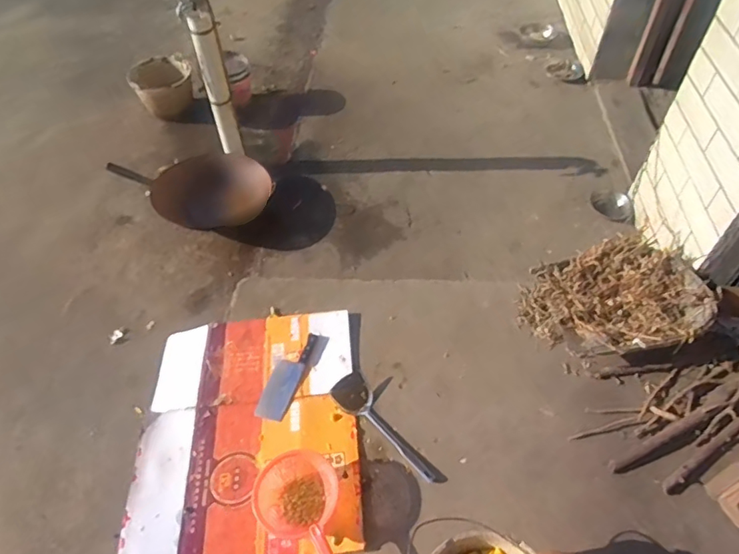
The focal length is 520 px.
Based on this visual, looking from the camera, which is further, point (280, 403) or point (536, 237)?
point (536, 237)

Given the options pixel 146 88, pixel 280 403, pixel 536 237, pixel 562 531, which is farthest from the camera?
pixel 146 88

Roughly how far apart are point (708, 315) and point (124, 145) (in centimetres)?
247.5

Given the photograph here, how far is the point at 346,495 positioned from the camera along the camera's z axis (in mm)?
1310

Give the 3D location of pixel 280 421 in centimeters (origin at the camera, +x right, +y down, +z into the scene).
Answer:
(-24.6, 40.1, 146.8)

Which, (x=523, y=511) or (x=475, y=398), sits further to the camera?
(x=475, y=398)

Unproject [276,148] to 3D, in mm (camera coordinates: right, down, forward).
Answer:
(-431, -602, 2478)

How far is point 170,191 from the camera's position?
213.3cm

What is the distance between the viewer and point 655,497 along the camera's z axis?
131.1 centimetres

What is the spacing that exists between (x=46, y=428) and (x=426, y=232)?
54.72 inches

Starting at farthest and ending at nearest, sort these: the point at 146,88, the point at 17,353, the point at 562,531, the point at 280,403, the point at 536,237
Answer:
the point at 146,88 → the point at 536,237 → the point at 17,353 → the point at 280,403 → the point at 562,531

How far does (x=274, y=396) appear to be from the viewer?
1514 mm

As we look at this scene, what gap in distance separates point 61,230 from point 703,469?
94.85 inches

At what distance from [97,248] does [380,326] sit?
4.016 feet

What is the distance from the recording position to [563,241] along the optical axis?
6.890ft

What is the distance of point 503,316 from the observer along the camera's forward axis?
5.593 feet

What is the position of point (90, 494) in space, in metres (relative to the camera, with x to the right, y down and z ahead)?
(-0.740, 0.579, 1.435)

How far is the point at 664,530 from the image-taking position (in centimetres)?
126.3

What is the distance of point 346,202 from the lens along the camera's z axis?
2272 mm

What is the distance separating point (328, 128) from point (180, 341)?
140.4 centimetres

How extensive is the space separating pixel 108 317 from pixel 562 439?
154.8 cm

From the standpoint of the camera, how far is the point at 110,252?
2.08 meters

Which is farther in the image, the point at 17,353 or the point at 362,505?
the point at 17,353
